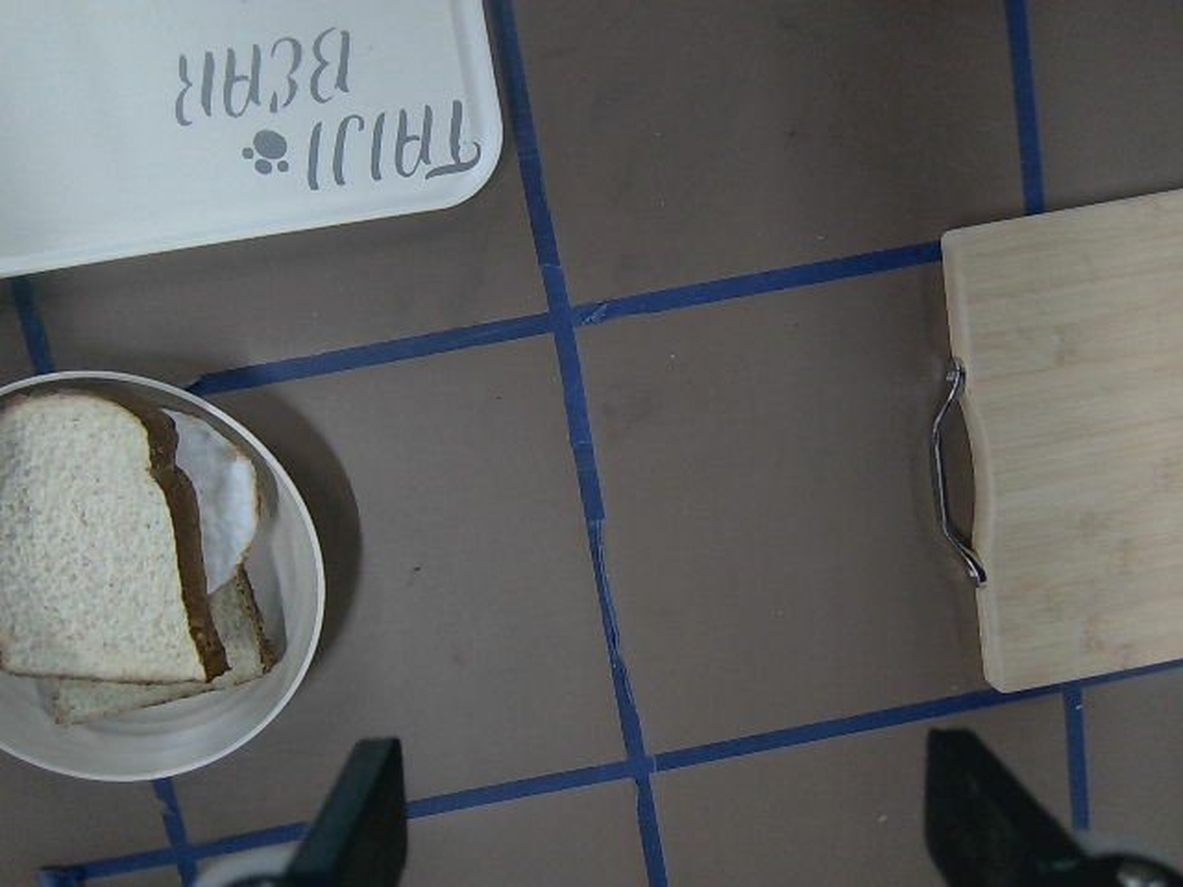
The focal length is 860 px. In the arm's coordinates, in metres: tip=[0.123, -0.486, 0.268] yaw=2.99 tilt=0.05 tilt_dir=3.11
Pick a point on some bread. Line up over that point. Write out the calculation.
Bread: at (104, 599)
Spot straight below the gripper: (592, 502)
Offset right in the image: about -0.223 m
Offset up in the image: about -0.031 m
Image right, in the arm's axes = (cos(yaw), sin(yaw)) = (cos(2.99), sin(2.99)) = (-0.989, 0.151)
Image up, in the arm's axes = (-sin(yaw), cos(yaw)) = (-0.151, -0.989)
Move = offset right * image right + offset up * image up = -0.223 * (-0.989, 0.151) + (-0.031) * (-0.151, -0.989) = (0.225, -0.003) m
Goal = tip + move = (0.123, -0.486) + (0.225, -0.003) = (0.348, -0.489) m
Length of the move = sqrt(0.225^2 + (-0.003)^2) = 0.225 m
Lined up to begin with (within 0.02 m)? 0.225 >= 0.02, so no
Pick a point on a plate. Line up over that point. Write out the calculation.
Plate: at (161, 740)
Spot straight below the gripper: (592, 502)
Offset right in the image: about -0.217 m
Offset up in the image: about -0.111 m
Image right, in the arm's axes = (cos(yaw), sin(yaw)) = (cos(2.99), sin(2.99)) = (-0.989, 0.151)
Image up, in the arm's axes = (-sin(yaw), cos(yaw)) = (-0.151, -0.989)
Move = offset right * image right + offset up * image up = -0.217 * (-0.989, 0.151) + (-0.111) * (-0.151, -0.989) = (0.231, 0.077) m
Goal = tip + move = (0.123, -0.486) + (0.231, 0.077) = (0.354, -0.409) m
Length of the move = sqrt(0.231^2 + 0.077^2) = 0.243 m
Lined up to begin with (within 0.02 m)? 0.243 >= 0.02, so no
